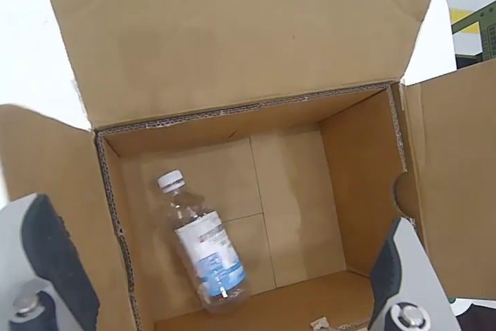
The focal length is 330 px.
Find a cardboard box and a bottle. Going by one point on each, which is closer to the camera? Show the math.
Cardboard box: pixel (249, 66), depth ≈ 27.9 cm
Bottle: pixel (209, 256), depth ≈ 39.0 cm
Comparison: 27.9 < 39.0
Answer: cardboard box
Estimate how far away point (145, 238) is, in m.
0.43
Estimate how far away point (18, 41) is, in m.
0.39
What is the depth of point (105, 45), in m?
0.23
